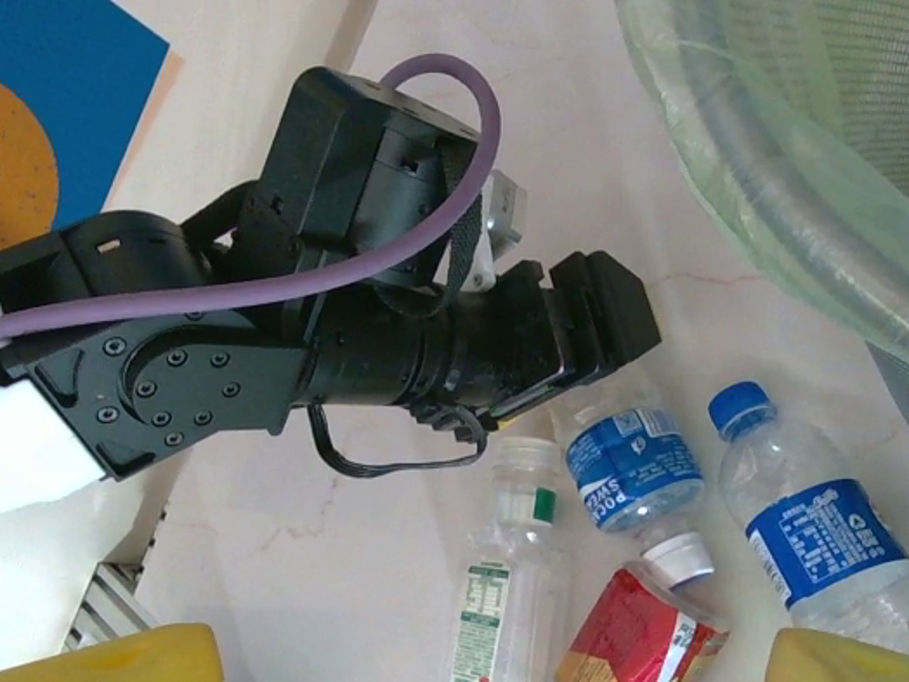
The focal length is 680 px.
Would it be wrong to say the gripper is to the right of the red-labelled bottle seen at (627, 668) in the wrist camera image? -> yes
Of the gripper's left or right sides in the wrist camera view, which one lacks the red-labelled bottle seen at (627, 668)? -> left
